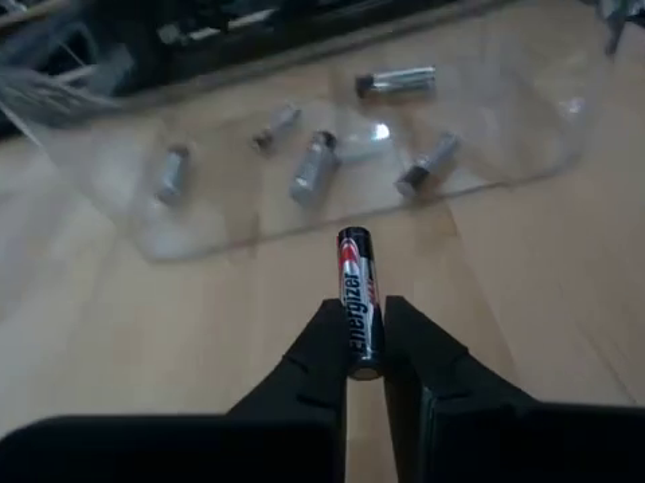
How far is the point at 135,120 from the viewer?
0.38m

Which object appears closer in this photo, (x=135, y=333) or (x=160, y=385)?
(x=160, y=385)

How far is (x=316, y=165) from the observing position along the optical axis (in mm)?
242

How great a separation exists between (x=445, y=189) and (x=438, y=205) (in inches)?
0.42

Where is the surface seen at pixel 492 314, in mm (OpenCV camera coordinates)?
(59, 25, 152)

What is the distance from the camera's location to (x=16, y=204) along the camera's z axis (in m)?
0.32

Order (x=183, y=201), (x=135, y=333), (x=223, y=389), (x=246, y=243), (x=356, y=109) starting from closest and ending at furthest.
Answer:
(x=223, y=389), (x=135, y=333), (x=246, y=243), (x=183, y=201), (x=356, y=109)

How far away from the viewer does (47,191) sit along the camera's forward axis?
0.32m

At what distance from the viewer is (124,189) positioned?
289mm

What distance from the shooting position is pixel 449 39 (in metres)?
0.33

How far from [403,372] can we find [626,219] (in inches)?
5.61

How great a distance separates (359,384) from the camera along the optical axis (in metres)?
0.14

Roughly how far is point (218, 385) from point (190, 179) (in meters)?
0.16

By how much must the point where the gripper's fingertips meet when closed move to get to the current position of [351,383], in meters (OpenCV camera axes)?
(0.003, 0.028, 0.037)

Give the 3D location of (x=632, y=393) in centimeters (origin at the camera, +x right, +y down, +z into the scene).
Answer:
(8.6, 4.3, 12.2)

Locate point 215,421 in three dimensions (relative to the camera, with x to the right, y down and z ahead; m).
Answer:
(-0.009, 0.015, 0.035)

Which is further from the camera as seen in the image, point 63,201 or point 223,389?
point 63,201

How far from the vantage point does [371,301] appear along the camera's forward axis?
0.10 m

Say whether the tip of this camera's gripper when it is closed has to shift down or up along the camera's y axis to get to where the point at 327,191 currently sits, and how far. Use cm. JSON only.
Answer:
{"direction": "up", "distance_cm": 4.6}

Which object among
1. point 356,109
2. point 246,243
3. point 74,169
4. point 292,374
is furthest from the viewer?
point 74,169

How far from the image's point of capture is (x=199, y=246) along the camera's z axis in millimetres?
222

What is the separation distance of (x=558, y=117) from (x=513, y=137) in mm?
26

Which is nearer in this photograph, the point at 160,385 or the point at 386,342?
the point at 386,342

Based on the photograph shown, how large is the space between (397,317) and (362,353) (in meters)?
0.01

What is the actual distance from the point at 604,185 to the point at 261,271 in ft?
0.49

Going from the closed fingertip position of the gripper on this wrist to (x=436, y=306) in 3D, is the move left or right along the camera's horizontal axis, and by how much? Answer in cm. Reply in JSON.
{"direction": "right", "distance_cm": 3.5}

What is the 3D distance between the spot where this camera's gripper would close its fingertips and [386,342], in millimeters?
26
